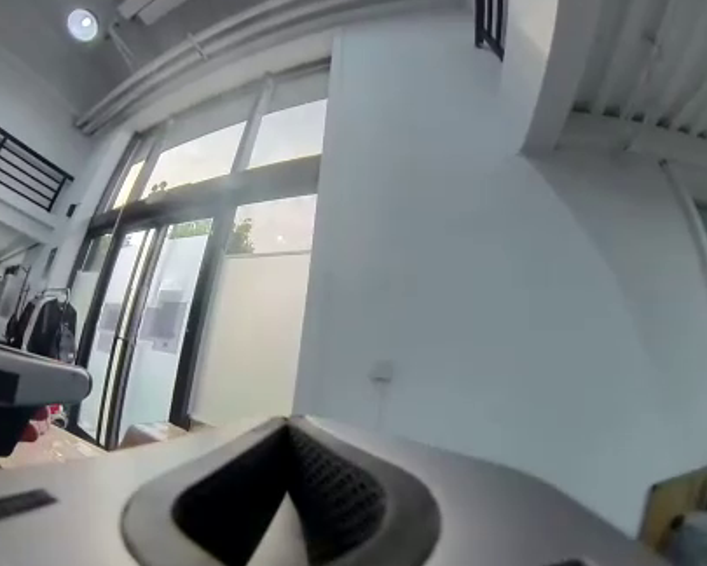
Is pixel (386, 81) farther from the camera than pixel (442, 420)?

yes

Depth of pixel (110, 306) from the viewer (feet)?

6.3 ft

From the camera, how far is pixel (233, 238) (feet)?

6.4 ft

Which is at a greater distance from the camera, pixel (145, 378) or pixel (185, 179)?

pixel (185, 179)

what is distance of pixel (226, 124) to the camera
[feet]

8.3 ft

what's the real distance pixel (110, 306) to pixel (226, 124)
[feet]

8.0 ft

